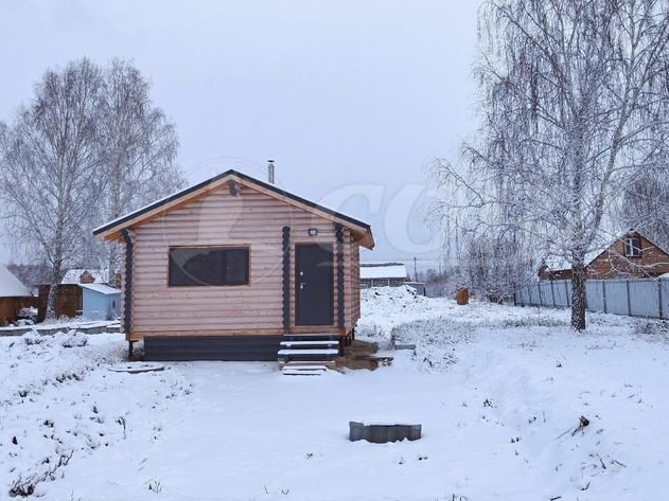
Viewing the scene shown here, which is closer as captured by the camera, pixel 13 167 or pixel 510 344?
pixel 510 344

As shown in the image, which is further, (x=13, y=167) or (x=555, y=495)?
(x=13, y=167)

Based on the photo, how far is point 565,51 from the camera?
51.2 ft

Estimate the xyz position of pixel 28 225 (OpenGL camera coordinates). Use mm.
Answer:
(-13491, 1151, -27008)

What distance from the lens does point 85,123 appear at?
26941 millimetres

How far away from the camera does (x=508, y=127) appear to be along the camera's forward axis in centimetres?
1592

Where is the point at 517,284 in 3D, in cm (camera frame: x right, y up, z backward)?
(1190, -220, -3814)

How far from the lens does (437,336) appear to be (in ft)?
58.5

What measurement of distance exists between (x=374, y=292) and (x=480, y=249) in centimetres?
3019

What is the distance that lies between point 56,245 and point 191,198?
52.6 ft

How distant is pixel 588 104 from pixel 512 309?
19.5 m

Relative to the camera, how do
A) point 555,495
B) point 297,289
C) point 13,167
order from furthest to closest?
point 13,167 → point 297,289 → point 555,495

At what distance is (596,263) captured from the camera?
3252cm

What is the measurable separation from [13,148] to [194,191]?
17303 mm

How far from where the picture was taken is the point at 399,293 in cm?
4529

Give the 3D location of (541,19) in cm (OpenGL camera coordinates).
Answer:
(573, 640, -1588)

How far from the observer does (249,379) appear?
12.2m

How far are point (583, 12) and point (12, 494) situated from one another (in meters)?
16.1

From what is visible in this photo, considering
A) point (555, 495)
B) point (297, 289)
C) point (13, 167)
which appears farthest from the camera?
point (13, 167)

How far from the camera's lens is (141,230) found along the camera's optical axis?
1422 centimetres

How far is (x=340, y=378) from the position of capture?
1215cm

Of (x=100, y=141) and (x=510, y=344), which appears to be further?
(x=100, y=141)

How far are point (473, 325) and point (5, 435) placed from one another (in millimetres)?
16166
